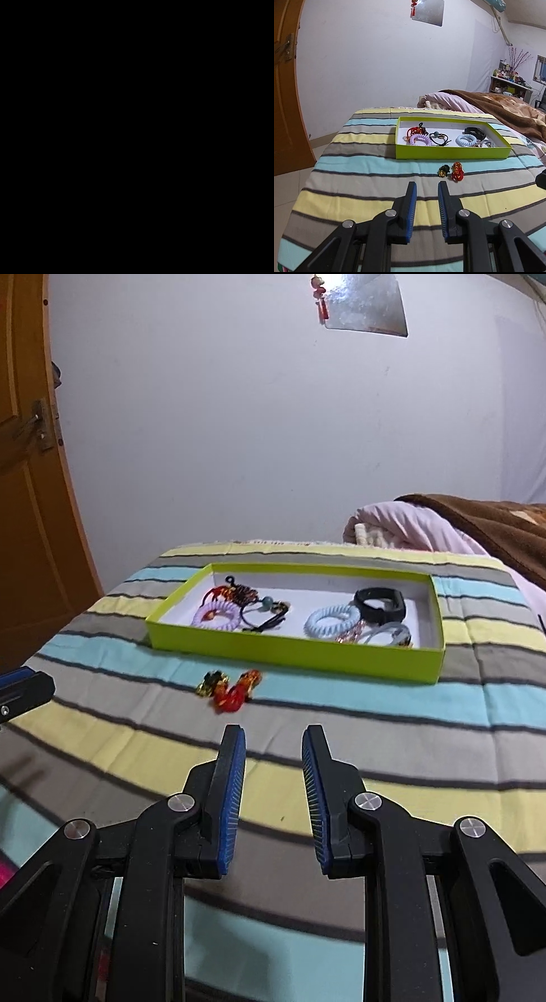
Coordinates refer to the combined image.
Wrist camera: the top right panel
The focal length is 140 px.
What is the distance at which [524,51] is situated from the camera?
1658 mm

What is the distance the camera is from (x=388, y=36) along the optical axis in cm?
110.0

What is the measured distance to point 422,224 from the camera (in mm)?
165

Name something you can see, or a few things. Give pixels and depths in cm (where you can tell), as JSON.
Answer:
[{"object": "black band", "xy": [475, 131]}, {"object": "striped cloth", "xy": [359, 198], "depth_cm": 19.9}, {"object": "brown blanket", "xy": [533, 114], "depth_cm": 85.1}, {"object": "dark green-gold charm", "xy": [444, 170], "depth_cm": 25.2}, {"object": "purple coil tie", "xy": [421, 139]}, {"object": "red charm", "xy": [457, 174], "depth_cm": 24.0}]

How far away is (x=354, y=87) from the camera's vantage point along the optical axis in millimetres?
1190

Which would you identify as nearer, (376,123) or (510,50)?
(376,123)

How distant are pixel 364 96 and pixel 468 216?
1371 mm

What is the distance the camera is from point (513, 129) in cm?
60.0

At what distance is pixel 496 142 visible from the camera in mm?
355

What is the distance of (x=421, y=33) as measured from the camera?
121.2cm

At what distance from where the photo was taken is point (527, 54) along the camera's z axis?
162.6cm

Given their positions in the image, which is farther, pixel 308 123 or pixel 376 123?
pixel 308 123

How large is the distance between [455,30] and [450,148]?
5.859 ft

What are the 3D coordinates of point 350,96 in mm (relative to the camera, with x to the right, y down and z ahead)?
(-558, -369, 1215)

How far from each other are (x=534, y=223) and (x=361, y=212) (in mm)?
284

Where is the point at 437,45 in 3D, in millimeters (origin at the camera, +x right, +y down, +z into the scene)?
(281, -1047, 1368)

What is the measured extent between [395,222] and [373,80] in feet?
4.45
